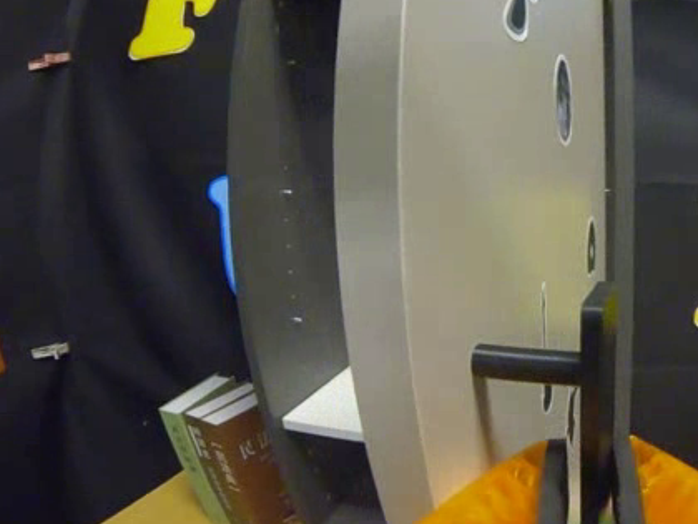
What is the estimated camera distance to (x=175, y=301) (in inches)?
37.72

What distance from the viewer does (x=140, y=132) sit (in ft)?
2.957

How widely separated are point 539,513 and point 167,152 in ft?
3.043

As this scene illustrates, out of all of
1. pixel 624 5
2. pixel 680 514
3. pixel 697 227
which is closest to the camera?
pixel 680 514

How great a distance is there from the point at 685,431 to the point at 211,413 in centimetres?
91.6

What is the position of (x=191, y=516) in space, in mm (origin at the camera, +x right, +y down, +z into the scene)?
(-290, 433, 723)

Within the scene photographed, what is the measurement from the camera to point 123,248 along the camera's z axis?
3.069 feet

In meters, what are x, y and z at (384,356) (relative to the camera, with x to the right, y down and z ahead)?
(0.007, 0.024, 0.121)

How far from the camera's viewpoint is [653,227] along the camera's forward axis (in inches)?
33.10

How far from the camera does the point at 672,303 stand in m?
0.861

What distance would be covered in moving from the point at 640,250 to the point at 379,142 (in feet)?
2.976

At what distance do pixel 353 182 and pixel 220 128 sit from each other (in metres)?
0.842

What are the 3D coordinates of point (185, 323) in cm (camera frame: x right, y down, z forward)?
(-31.5, 13.1, 96.4)

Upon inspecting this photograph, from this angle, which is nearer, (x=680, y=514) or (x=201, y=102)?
(x=680, y=514)

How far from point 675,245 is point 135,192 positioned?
100.1cm

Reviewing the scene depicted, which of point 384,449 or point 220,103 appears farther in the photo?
point 220,103

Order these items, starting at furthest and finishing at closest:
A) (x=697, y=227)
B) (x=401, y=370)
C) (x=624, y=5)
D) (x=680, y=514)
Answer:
(x=697, y=227)
(x=624, y=5)
(x=401, y=370)
(x=680, y=514)

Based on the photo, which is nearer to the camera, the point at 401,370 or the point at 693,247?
the point at 401,370

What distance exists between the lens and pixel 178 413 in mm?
668

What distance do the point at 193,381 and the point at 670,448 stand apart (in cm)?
98.1

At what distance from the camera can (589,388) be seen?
0.112 metres

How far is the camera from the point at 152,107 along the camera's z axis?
893mm

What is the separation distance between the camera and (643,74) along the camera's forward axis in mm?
783
